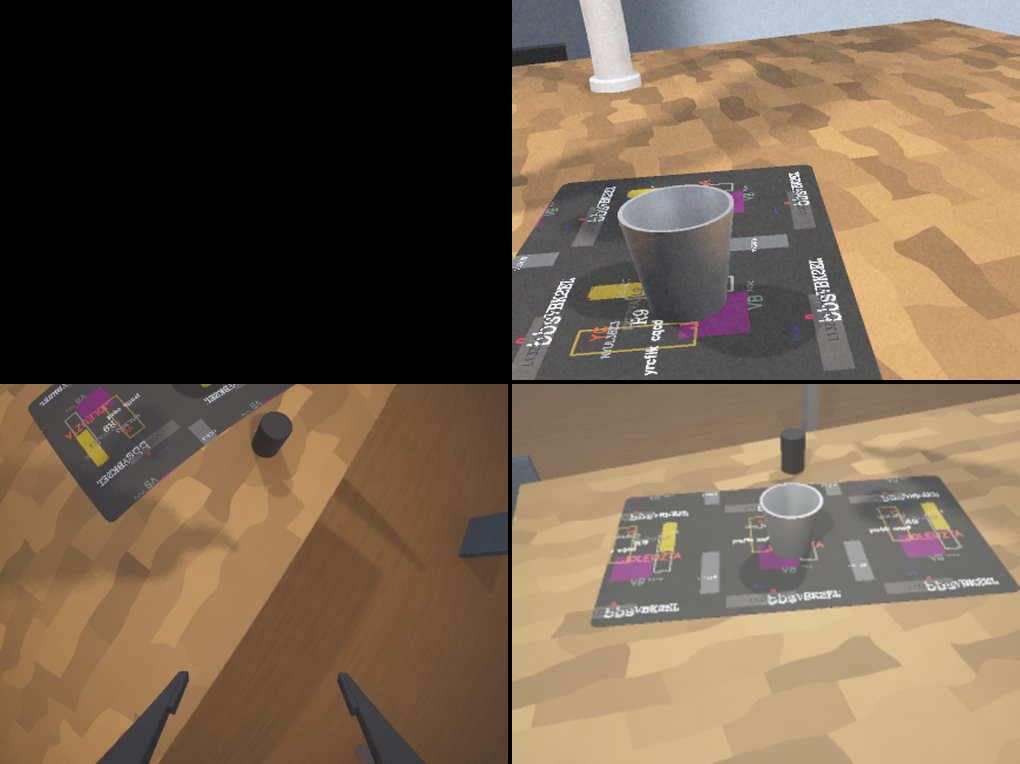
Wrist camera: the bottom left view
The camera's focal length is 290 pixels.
How much do the fingers need to go left or right to get in line with the cylinder (cm)?
right 0.9 cm
From the end effector's own viewpoint, up or down to point at the cylinder?
up
How far should the end effector advance along its axis to be level with the cylinder (cm)?
24.7 cm
